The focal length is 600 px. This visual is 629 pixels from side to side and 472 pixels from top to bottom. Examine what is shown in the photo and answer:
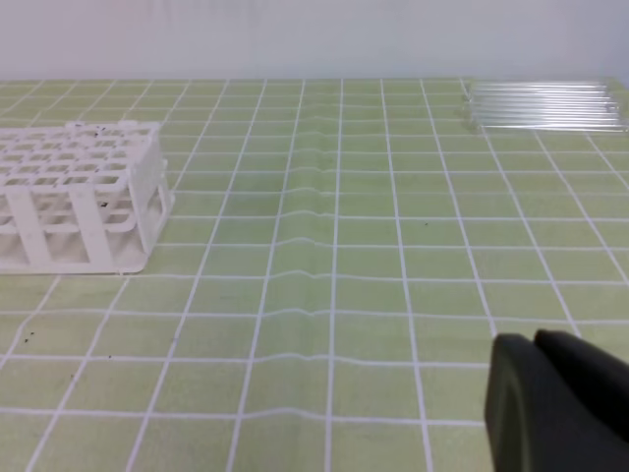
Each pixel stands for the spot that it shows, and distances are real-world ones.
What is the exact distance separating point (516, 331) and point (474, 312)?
0.089 feet

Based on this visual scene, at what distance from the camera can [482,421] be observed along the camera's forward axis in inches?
11.61

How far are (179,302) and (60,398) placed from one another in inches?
3.63

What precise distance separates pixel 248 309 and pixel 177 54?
478 millimetres

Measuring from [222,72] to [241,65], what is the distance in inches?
1.00

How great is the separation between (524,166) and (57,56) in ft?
1.91

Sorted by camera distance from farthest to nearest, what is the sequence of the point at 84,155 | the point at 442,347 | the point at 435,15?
the point at 435,15 > the point at 84,155 > the point at 442,347

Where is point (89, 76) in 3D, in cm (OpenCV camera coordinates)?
(-27.3, -22.4, 76.6)

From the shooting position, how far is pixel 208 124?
62.8 centimetres

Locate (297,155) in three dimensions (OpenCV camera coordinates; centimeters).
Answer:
(-0.7, -9.0, 55.8)

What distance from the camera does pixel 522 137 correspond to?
57.6 centimetres

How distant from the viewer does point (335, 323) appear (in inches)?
14.18

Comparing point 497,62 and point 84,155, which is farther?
point 497,62

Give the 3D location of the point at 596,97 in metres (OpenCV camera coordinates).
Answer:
(0.318, -0.168, 0.657)

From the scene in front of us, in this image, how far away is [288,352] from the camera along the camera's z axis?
34.0 centimetres

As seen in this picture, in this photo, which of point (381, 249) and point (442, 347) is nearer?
point (442, 347)

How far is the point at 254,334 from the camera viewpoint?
0.35m

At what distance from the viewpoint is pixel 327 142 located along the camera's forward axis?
58.0cm

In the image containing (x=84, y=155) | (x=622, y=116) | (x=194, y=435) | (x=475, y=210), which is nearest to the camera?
(x=194, y=435)

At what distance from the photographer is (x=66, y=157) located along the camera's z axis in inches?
16.57

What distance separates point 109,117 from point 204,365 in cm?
41.1

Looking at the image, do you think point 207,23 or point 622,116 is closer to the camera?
point 622,116

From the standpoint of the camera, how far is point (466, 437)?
28.9cm
